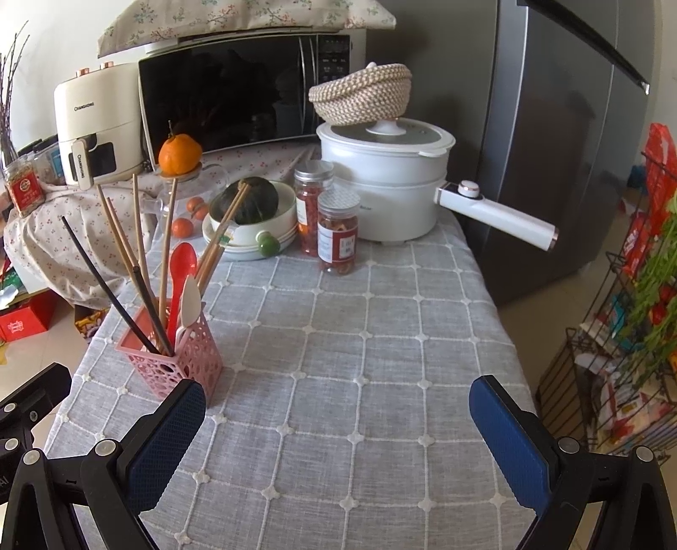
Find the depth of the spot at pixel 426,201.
~48.7 centimeters.
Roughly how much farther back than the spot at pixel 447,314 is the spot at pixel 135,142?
~15.3 centimeters.
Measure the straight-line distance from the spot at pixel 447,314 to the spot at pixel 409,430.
~18.3 centimeters.
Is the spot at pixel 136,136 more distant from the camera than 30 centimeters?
Yep.
